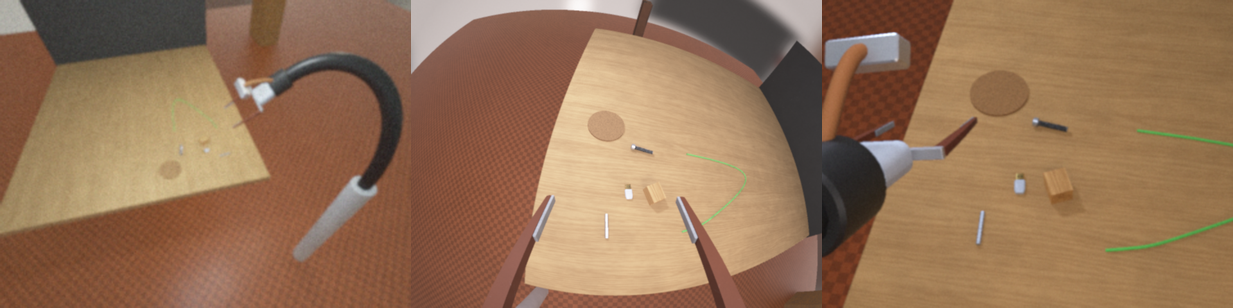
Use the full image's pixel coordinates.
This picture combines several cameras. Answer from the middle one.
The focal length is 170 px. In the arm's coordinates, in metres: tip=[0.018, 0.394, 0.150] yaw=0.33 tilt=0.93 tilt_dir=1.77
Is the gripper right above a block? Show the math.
Block: at (654, 193)
Going straight down, the gripper lands at: (594, 223)
Gap right in the image: about 0.122 m
Gap up in the image: about 0.066 m
Image right, in the arm's axes = (cos(yaw), sin(yaw)) = (cos(0.33), sin(0.33)) = (0.946, 0.324)
Image up, in the arm's axes = (-sin(yaw), cos(yaw)) = (-0.324, 0.946)
Move = gap right * image right + gap up * image up = 0.122 * (0.946, 0.324) + 0.066 * (-0.324, 0.946) = (0.094, 0.102) m
New position = tip + move = (0.018, 0.394) + (0.094, 0.102) = (0.112, 0.496) m
Length of the move = sqrt(0.094^2 + 0.102^2) = 0.139 m
Lined up (within 0.02 m)? 0.139 >= 0.02, so no
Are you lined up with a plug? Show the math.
Plug: at (628, 192)
Going straight down, the gripper lands at: (594, 223)
Gap right in the image: about 0.070 m
Gap up in the image: about 0.072 m
Image right, in the arm's axes = (cos(yaw), sin(yaw)) = (cos(0.33), sin(0.33)) = (0.946, 0.324)
Image up, in the arm's axes = (-sin(yaw), cos(yaw)) = (-0.324, 0.946)
Move = gap right * image right + gap up * image up = 0.070 * (0.946, 0.324) + 0.072 * (-0.324, 0.946) = (0.043, 0.091) m
New position = tip + move = (0.018, 0.394) + (0.043, 0.091) = (0.061, 0.485) m
Length of the move = sqrt(0.043^2 + 0.091^2) = 0.101 m
Lined up (within 0.02 m)? 0.101 >= 0.02, so no
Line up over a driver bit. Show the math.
Driver bit: at (606, 226)
Going straight down, the gripper lands at: (594, 223)
Gap right in the image: about 0.025 m
Gap up in the image: about -0.003 m
Image right, in the arm's axes = (cos(yaw), sin(yaw)) = (cos(0.33), sin(0.33)) = (0.946, 0.324)
Image up, in the arm's axes = (-sin(yaw), cos(yaw)) = (-0.324, 0.946)
Move = gap right * image right + gap up * image up = 0.025 * (0.946, 0.324) + (-0.003) * (-0.324, 0.946) = (0.025, 0.005) m
New position = tip + move = (0.018, 0.394) + (0.025, 0.005) = (0.043, 0.399) m
Length of the move = sqrt(0.025^2 + 0.005^2) = 0.025 m
Lined up before the move (within 0.02 m)? 0.025 >= 0.02, so no
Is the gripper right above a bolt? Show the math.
Bolt: at (640, 149)
Going straight down, the gripper lands at: (594, 223)
Gap right in the image: about 0.105 m
Gap up in the image: about 0.182 m
Image right, in the arm's axes = (cos(yaw), sin(yaw)) = (cos(0.33), sin(0.33)) = (0.946, 0.324)
Image up, in the arm's axes = (-sin(yaw), cos(yaw)) = (-0.324, 0.946)
Move = gap right * image right + gap up * image up = 0.105 * (0.946, 0.324) + 0.182 * (-0.324, 0.946) = (0.040, 0.206) m
New position = tip + move = (0.018, 0.394) + (0.040, 0.206) = (0.058, 0.600) m
Length of the move = sqrt(0.040^2 + 0.206^2) = 0.210 m
Lined up (within 0.02 m)? 0.210 >= 0.02, so no
